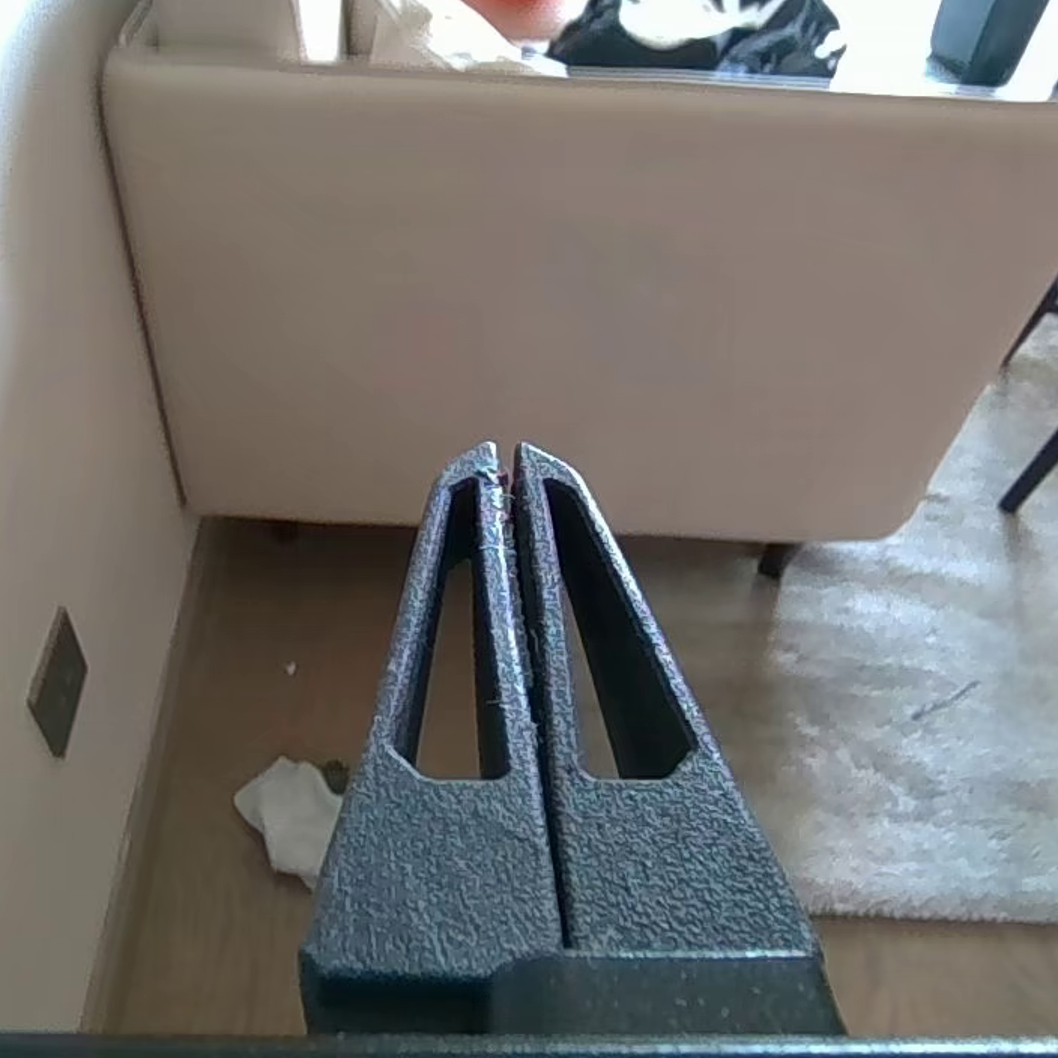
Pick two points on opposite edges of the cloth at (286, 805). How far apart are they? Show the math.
True size ≈ 11.2 cm
Endpoints: (269, 861), (300, 760)
Size in the image = √((300 − 269)² + (861 − 760)²) = 106 px
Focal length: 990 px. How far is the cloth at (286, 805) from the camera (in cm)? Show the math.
Distance from the camera = focal length × true size ÷ size in the image = 990 × 11.2 ÷ 106 = 104.6 cm
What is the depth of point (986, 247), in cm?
85.1
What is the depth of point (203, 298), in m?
0.907
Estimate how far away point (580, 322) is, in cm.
92.1
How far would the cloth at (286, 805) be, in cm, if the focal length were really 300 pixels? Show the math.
Distance from the camera = focal length × true size ÷ size in the image = 300 × 11.2 ÷ 106 = 31.7 cm
